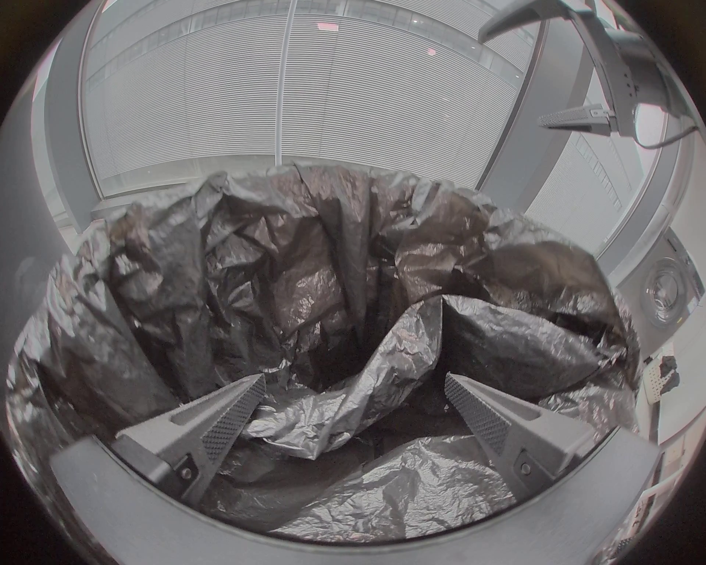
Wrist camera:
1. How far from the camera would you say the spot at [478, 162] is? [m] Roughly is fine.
~0.48 metres
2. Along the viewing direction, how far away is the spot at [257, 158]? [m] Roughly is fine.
~0.44 metres
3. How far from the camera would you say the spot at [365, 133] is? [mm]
~476 millimetres
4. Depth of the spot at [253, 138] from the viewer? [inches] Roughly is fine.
~16 inches
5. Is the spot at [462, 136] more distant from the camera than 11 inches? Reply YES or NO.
YES
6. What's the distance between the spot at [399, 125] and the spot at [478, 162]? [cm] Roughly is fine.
~28 centimetres
